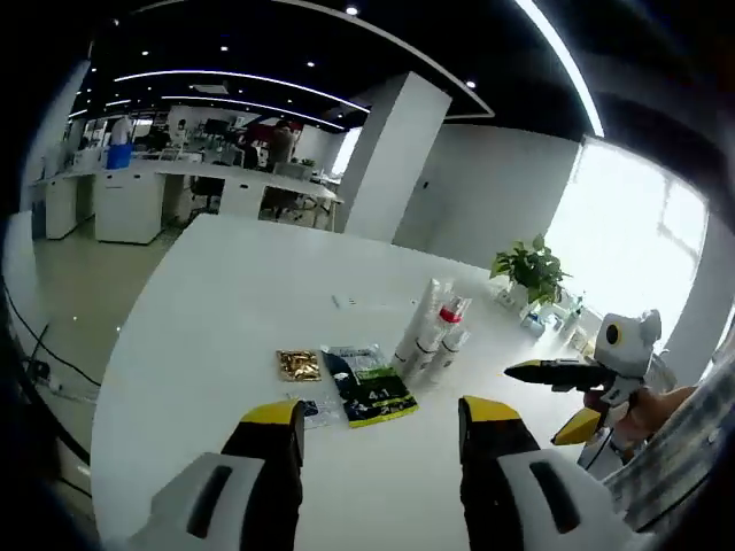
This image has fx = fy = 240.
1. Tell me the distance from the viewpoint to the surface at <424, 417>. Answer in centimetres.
33.1 cm
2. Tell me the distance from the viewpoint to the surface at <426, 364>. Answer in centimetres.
36.6 cm
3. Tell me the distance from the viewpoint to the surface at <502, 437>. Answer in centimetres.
6.5 cm
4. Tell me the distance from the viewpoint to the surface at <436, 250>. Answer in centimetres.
320.1 cm
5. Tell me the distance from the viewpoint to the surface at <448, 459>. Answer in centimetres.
26.7 cm
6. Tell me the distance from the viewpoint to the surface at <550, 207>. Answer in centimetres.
194.8 cm
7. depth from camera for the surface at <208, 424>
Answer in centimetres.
19.9 cm
